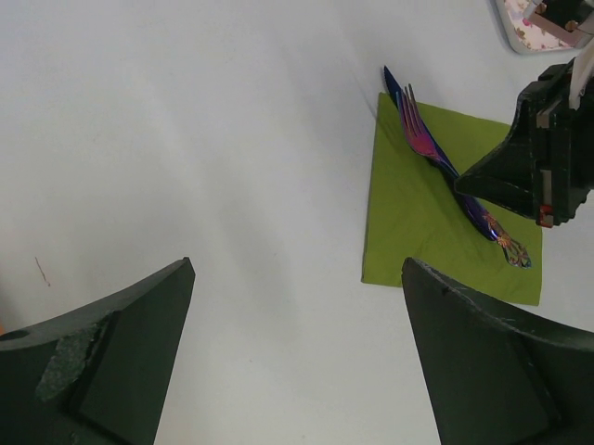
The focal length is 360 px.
<question>Checking: how far is pixel (210, 60) from my camera right now?
a. 48 cm
b. 34 cm
c. 69 cm
d. 98 cm</question>
<answer>b</answer>
<question>Checking: how far is pixel (431, 278) from my camera right now?
a. 18 cm
b. 8 cm
c. 5 cm
d. 12 cm</question>
<answer>d</answer>
<question>Checking: how far is pixel (389, 317) from my camera right now?
a. 114 cm
b. 210 cm
c. 62 cm
d. 34 cm</question>
<answer>d</answer>
<question>Checking: how far is pixel (184, 89) from my camera right now?
a. 66 cm
b. 16 cm
c. 133 cm
d. 33 cm</question>
<answer>d</answer>
<question>Checking: how far is pixel (532, 357) from my camera right now?
a. 15 cm
b. 7 cm
c. 5 cm
d. 10 cm</question>
<answer>b</answer>
<question>Checking: how far is pixel (576, 299) from my camera right now?
a. 82 cm
b. 39 cm</question>
<answer>b</answer>
<question>Let me know the depth of pixel (16, 83).
a. 271 cm
b. 29 cm
c. 129 cm
d. 62 cm</question>
<answer>b</answer>
